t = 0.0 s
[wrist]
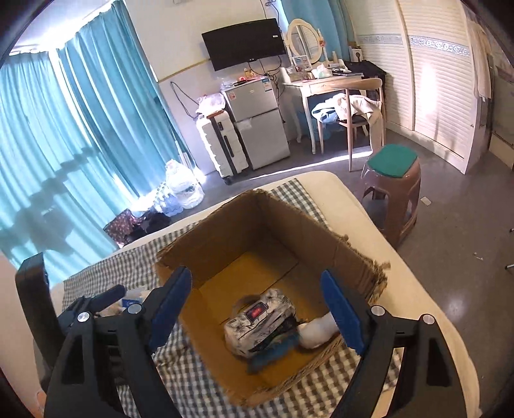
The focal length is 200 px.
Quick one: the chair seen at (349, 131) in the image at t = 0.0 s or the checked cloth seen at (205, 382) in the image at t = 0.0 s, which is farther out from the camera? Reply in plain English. The chair, I'd say.
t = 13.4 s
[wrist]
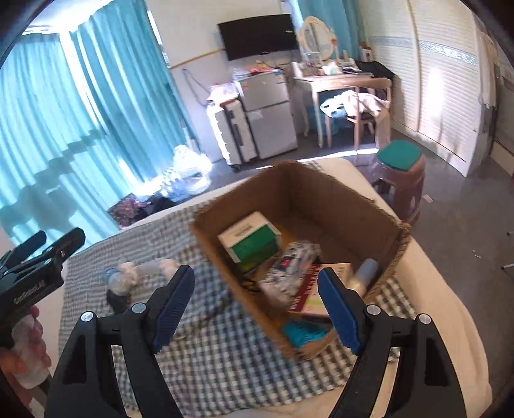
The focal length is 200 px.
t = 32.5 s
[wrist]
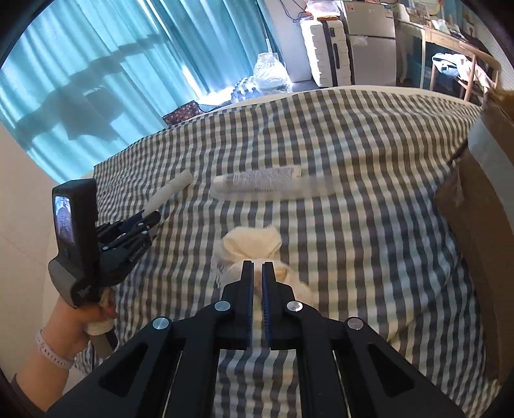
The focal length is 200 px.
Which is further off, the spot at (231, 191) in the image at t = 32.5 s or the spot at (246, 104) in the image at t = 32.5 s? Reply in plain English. I'd go with the spot at (246, 104) in the image at t = 32.5 s.
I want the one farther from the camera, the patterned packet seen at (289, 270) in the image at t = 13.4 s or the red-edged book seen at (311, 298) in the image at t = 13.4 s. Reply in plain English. The patterned packet is deeper.
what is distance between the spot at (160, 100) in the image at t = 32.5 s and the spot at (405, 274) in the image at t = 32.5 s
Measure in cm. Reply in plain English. 180.1 cm
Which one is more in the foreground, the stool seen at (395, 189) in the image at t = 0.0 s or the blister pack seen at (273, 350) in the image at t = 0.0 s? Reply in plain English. The blister pack is closer.
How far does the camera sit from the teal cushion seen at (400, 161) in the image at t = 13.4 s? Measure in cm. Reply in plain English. It's 72.0 cm away.
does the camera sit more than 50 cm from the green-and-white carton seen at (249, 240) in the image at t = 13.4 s no
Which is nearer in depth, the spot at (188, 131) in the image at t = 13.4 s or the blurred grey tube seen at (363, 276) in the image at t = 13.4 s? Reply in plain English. It looks like the blurred grey tube seen at (363, 276) in the image at t = 13.4 s is nearer.
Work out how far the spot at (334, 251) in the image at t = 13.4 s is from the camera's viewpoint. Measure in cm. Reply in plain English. Close to 38.4 cm.
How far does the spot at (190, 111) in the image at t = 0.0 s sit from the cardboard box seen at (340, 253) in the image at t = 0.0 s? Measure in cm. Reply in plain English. Straight line: 195.7 cm.
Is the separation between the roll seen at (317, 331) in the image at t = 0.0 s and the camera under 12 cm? no
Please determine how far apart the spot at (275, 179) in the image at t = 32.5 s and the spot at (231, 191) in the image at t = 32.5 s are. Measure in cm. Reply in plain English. That's roughly 5.8 cm.
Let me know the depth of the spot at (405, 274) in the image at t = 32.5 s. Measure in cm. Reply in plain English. The camera is 14.7 cm from the spot at (405, 274) in the image at t = 32.5 s.
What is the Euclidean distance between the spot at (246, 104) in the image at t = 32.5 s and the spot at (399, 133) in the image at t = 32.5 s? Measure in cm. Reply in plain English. About 25.9 cm, straight-line.
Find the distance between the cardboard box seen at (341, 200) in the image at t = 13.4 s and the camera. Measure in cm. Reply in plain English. About 32.1 cm from the camera.
